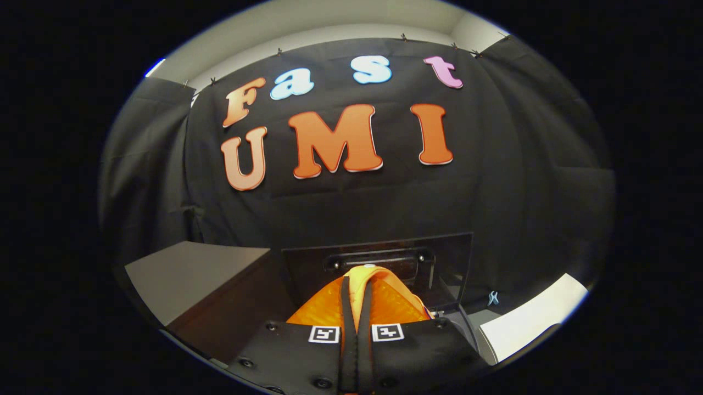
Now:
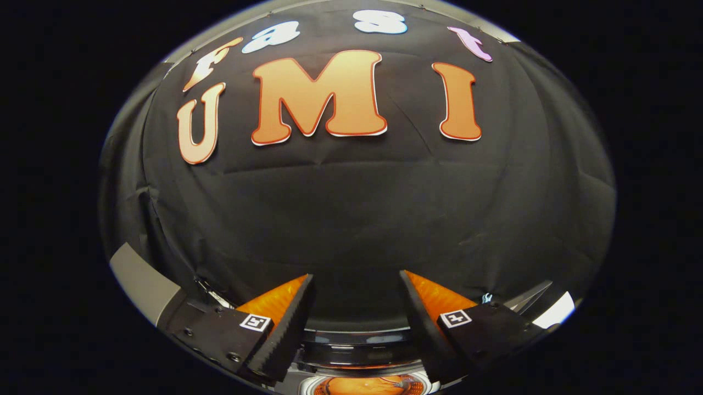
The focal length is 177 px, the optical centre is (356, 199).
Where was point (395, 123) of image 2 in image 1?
[388, 158]
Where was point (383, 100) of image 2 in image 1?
[378, 143]
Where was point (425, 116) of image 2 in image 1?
[408, 150]
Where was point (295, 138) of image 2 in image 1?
[324, 173]
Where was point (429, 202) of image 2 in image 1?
[419, 211]
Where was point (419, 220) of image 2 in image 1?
[414, 225]
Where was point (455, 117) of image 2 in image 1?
[430, 148]
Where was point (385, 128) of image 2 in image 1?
[381, 164]
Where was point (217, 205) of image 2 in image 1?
[261, 222]
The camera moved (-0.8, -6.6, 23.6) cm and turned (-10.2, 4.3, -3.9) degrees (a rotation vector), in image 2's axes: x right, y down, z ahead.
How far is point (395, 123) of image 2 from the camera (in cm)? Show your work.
Same point in image 1: (388, 158)
Lens distortion: too large to triangulate
Depth by eye ≈ 41.9 cm
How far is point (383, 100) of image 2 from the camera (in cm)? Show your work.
Same point in image 1: (378, 143)
Lens distortion: too large to triangulate
Depth by eye ≈ 39.5 cm
